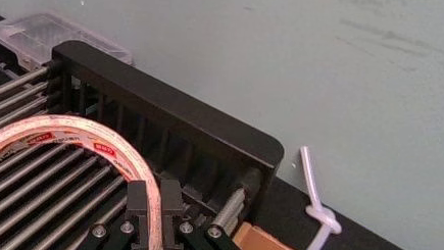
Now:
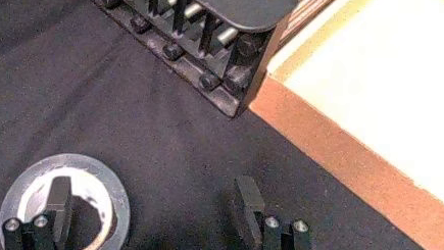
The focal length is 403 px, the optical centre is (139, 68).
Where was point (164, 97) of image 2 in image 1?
out of view
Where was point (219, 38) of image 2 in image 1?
out of view
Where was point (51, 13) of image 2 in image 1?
out of view
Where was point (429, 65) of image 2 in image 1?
out of view
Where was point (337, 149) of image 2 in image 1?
out of view
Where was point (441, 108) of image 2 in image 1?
out of view
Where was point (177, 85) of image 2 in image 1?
out of view
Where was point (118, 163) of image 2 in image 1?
out of view
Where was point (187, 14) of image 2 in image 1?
out of view
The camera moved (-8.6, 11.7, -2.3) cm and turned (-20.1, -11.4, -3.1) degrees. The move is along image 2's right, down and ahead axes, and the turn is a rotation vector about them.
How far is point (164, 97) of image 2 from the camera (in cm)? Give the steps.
In image 1: out of view, so can't triangulate
Estimated depth ≈ 24.9 cm
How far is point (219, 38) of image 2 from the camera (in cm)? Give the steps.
In image 1: out of view, so can't triangulate
Estimated depth ≈ 26.5 cm
